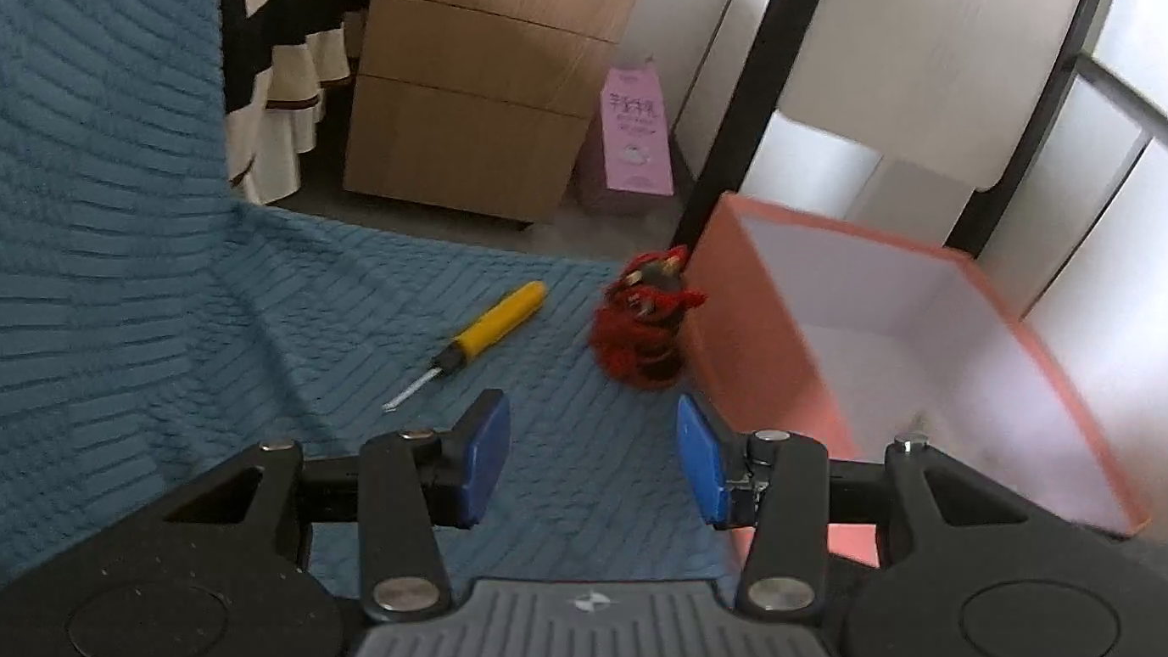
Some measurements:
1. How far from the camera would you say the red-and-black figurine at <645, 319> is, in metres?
around 0.426 m
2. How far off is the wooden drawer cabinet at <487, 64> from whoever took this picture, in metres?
around 0.996 m
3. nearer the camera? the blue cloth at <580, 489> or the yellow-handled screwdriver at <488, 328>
the blue cloth
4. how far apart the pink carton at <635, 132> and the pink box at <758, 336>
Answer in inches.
around 39.4 in
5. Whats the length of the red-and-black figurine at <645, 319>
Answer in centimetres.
around 10.3 cm
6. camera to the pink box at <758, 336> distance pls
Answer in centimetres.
around 40.9 cm
